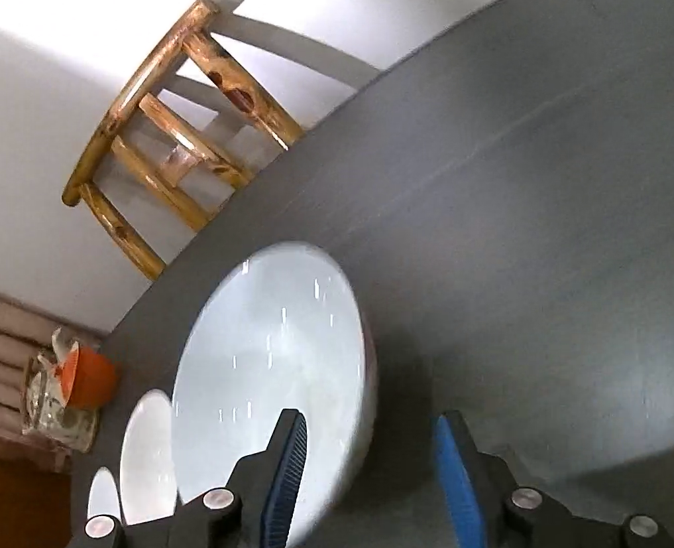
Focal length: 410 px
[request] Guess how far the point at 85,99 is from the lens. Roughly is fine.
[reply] Around 47 cm
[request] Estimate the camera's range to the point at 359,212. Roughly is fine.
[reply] Around 27 cm
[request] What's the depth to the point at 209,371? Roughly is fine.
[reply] Around 23 cm
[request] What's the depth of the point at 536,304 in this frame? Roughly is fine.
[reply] Around 16 cm
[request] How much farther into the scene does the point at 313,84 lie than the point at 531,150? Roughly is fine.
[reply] Around 33 cm
